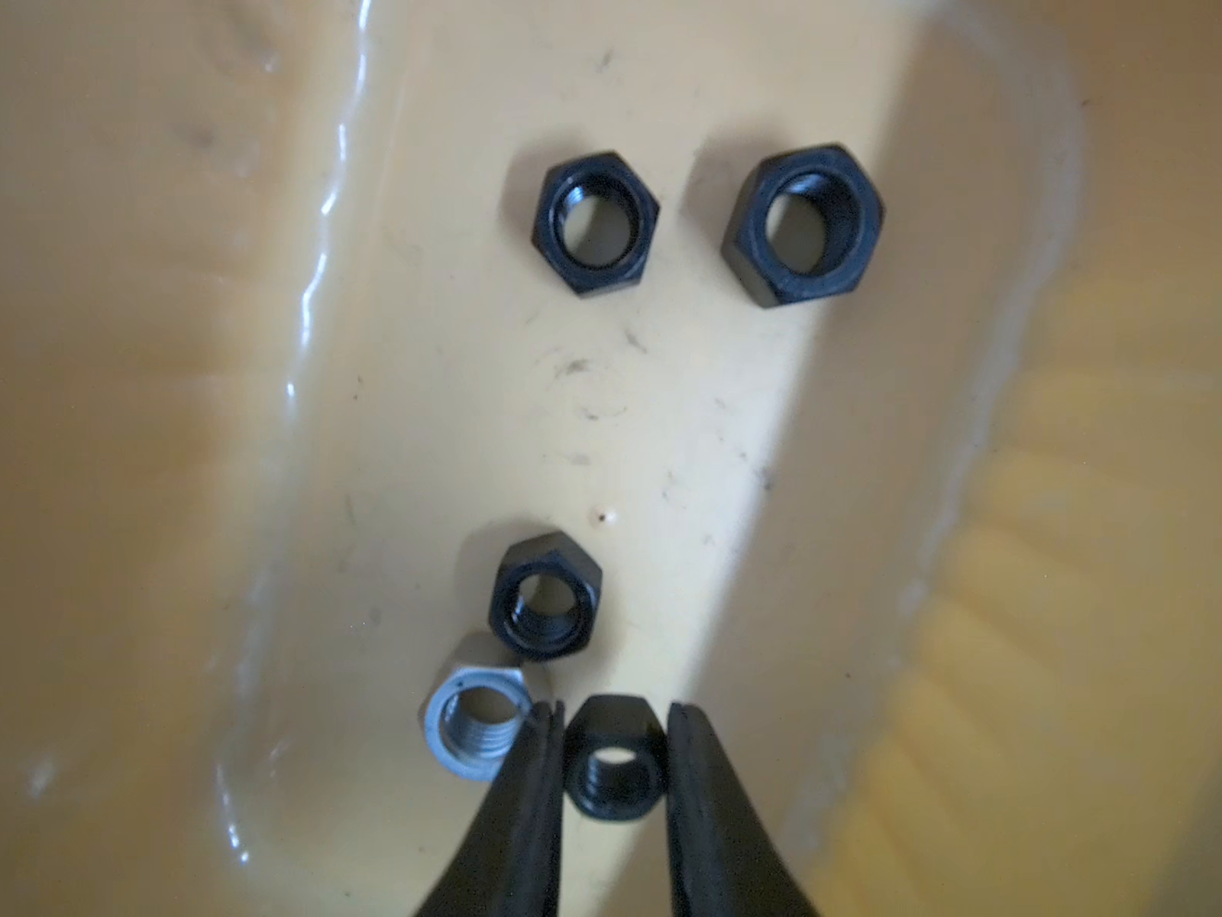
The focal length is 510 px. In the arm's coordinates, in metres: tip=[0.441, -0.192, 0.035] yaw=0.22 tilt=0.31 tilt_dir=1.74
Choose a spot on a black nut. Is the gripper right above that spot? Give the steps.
Black nut: at (615, 766)
Where the gripper would land: (618, 734)
Error right in the image ≈ 0.000 m
Error up in the image ≈ -0.005 m
Image right, in the arm's axes = (cos(yaw), sin(yaw)) = (cos(0.22), sin(0.22)) = (0.976, 0.218)
Image up, in the arm's axes = (-sin(yaw), cos(yaw)) = (-0.218, 0.976)
Move = error right · image right + error up · image up = 0.000 · (0.976, 0.218) + (-0.005) · (-0.218, 0.976) = (0.001, -0.005) m
Goal = tip + move = (0.441, -0.192) + (0.001, -0.005) = (0.442, -0.197) m
Distance to move = √(0.001² + (-0.005)²) = 0.005 m
Lined up (within 0.02 m)? 0.005 < 0.02, so yes
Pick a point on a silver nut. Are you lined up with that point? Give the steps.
Silver nut: at (477, 729)
Where the gripper would land: (618, 734)
Error right in the image ≈ -0.030 m
Error up in the image ≈ -0.010 m
Image right, in the arm's axes = (cos(yaw), sin(yaw)) = (cos(0.22), sin(0.22)) = (0.976, 0.218)
Image up, in the arm's axes = (-sin(yaw), cos(yaw)) = (-0.218, 0.976)
Move = error right · image right + error up · image up = -0.030 · (0.976, 0.218) + (-0.010) · (-0.218, 0.976) = (-0.027, -0.016) m
Goal = tip + move = (0.441, -0.192) + (-0.027, -0.016) = (0.414, -0.208) m
Distance to move = √((-0.027)² + (-0.016)²) = 0.031 m
Lined up (within 0.02 m)? 0.031 ≥ 0.02, so no
